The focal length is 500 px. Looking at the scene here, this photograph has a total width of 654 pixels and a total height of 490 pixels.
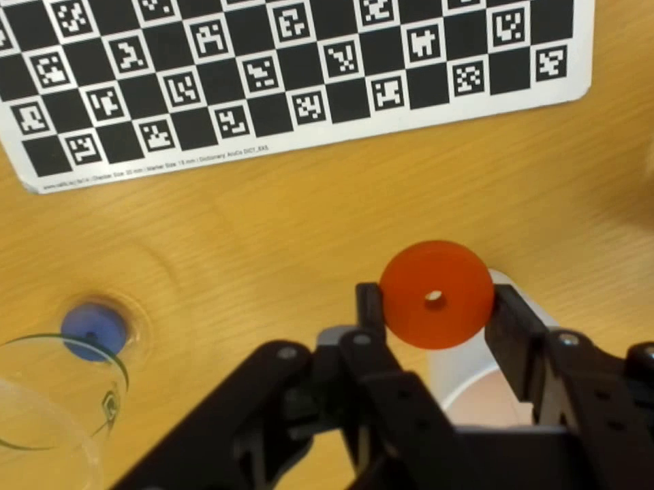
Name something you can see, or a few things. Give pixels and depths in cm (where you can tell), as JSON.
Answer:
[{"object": "orange disc", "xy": [436, 269], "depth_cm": 15.4}, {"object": "upright clear cup", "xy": [48, 408]}, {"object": "blue disc", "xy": [86, 328]}]

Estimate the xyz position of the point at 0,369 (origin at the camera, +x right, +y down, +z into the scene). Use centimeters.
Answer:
(-15.8, 6.1, 24.9)

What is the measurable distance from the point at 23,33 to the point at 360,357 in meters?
0.232

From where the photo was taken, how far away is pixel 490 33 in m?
0.234

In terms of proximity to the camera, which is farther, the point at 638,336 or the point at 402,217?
the point at 638,336

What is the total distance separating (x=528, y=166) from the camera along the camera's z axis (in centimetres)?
26.6

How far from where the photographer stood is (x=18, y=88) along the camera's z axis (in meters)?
0.252

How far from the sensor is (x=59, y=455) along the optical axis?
0.290 m

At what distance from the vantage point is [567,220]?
277 millimetres

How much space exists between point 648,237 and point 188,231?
263 millimetres

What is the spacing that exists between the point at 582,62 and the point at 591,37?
0.037 feet

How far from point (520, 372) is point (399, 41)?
16.7cm

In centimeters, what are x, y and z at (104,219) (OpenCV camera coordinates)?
(-12.6, -1.4, 28.9)

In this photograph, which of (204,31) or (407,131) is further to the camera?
(407,131)

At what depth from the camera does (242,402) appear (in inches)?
3.96

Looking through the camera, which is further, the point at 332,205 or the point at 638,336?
the point at 638,336

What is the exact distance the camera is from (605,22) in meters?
0.237

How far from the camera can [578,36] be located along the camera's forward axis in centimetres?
23.3
